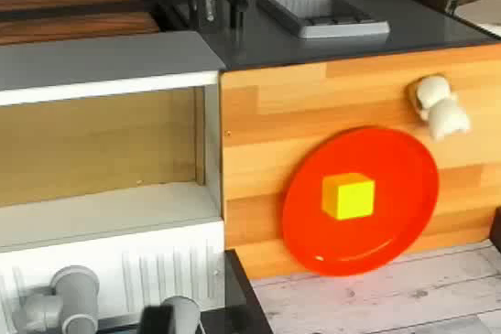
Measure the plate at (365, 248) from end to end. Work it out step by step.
True size ≈ 19.4 cm
Endpoints: (288, 253), (426, 147)
Size in the image = √((426 - 288)² + (253 - 147)²) = 174 px
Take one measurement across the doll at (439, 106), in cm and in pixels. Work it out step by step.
True size ≈ 6.8 cm
Endpoints: (424, 77), (453, 133)
Size in the image = √((453 - 424)² + (133 - 77)²) = 63 px
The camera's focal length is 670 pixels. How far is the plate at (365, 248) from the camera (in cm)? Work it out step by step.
Distance from the camera = focal length · true size / size in the image = 670 · 19.4 / 174 = 74.7 cm
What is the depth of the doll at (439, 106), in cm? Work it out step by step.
Distance from the camera = focal length · true size / size in the image = 670 · 6.8 / 63 = 72.3 cm
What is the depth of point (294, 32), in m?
0.797
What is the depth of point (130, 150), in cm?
76.1
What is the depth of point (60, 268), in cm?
72.0
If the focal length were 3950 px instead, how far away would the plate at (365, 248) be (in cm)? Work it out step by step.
Distance from the camera = focal length · true size / size in the image = 3950 · 19.4 / 174 = 440.4 cm
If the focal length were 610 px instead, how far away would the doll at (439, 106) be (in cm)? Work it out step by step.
Distance from the camera = focal length · true size / size in the image = 610 · 6.8 / 63 = 65.8 cm
